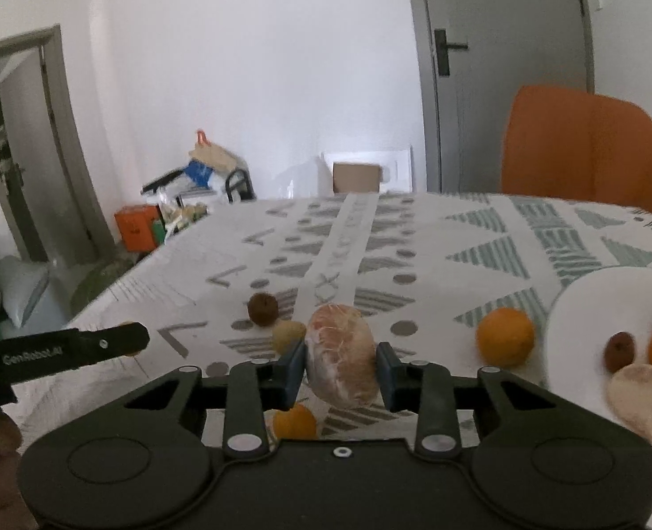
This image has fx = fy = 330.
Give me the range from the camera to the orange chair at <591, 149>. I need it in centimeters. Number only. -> 51.5
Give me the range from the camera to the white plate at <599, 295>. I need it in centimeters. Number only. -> 17.0
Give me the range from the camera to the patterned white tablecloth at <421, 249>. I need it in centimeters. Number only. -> 31.3
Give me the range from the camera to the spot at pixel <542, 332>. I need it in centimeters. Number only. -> 19.3
